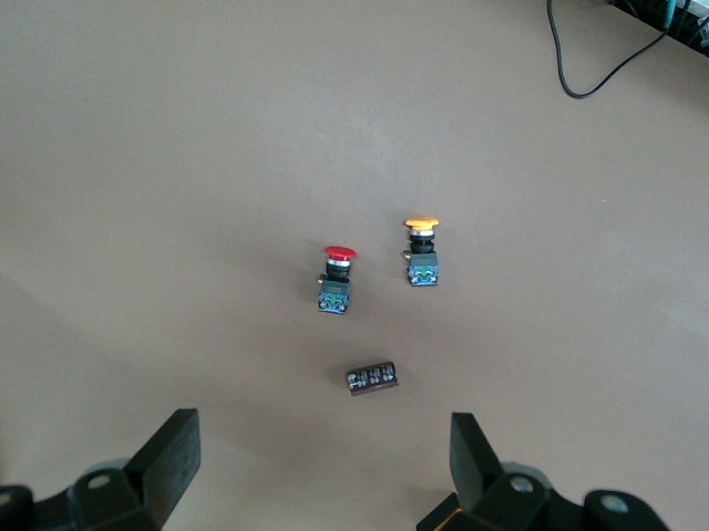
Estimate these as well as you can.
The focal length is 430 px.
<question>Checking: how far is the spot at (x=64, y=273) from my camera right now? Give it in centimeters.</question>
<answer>54.2 cm</answer>
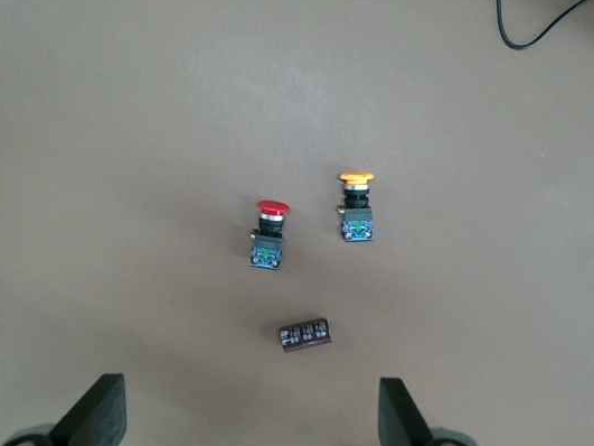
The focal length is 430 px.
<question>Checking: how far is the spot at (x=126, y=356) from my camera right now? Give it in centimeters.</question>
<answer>55.8 cm</answer>
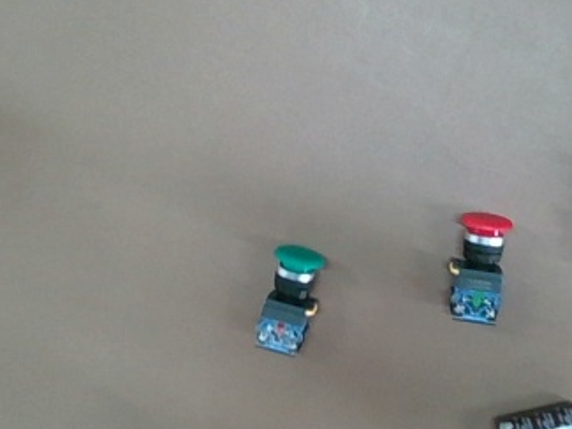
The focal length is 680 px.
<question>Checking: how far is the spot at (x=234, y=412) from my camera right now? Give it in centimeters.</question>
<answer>56.5 cm</answer>
